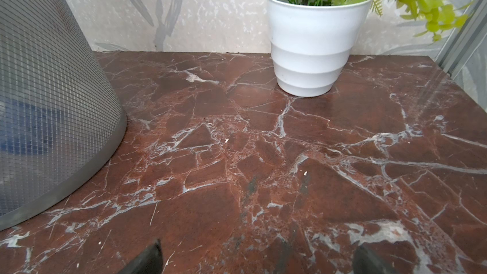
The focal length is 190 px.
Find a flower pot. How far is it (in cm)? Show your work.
Pixel: (312, 32)
Edge pixels: (310, 96), (318, 6)
Apparent size = √((318 - 310)² + (96 - 6)²) = 90 px
Real size ≈ 11.2 cm
Distance = focal length × real size / apparent size = 190 × 11.2 / 90 = 23.6 cm
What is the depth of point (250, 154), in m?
0.226
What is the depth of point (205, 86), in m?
0.327
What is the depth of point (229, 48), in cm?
43.0
